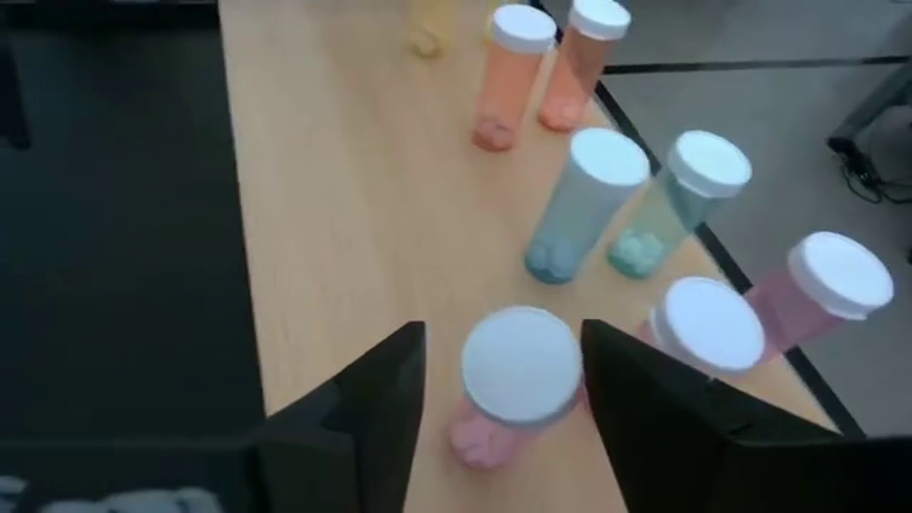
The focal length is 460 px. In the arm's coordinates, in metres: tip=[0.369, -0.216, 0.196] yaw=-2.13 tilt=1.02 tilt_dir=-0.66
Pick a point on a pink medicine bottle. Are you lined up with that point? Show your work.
Pink medicine bottle: pixel (520, 349)
Going straight down, the gripper lands at: (502, 337)
Offset right in the image ≈ 0.002 m
Offset up in the image ≈ -0.006 m
Image right, in the arm's axes = (cos(yaw), sin(yaw)) = (cos(-2.13), sin(-2.13)) = (-0.531, -0.848)
Image up, in the arm's axes = (-sin(yaw), cos(yaw)) = (0.848, -0.531)
Move = offset right · image right + offset up · image up = 0.002 · (-0.531, -0.848) + (-0.006) · (0.848, -0.531) = (-0.006, 0.001) m
Goal = tip + move = (0.369, -0.216) + (-0.006, 0.001) = (0.363, -0.215) m
Distance to move = √((-0.006)² + 0.001²) = 0.006 m
Lined up (within 0.02 m)? 0.006 < 0.02, so yes
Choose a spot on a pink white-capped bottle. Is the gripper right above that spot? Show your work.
Pink white-capped bottle: pixel (831, 287)
Going straight down, the gripper lands at: (502, 337)
Offset right in the image ≈ 0.096 m
Offset up in the image ≈ 0.021 m
Image right, in the arm's axes = (cos(yaw), sin(yaw)) = (cos(-2.13), sin(-2.13)) = (-0.531, -0.848)
Image up, in the arm's axes = (-sin(yaw), cos(yaw)) = (0.848, -0.531)
Move = offset right · image right + offset up · image up = 0.096 · (-0.531, -0.848) + 0.021 · (0.848, -0.531) = (-0.033, -0.093) m
Goal = tip + move = (0.369, -0.216) + (-0.033, -0.093) = (0.336, -0.309) m
Distance to move = √((-0.033)² + (-0.093)²) = 0.099 m
Lined up (within 0.02 m)? 0.099 ≥ 0.02, so no
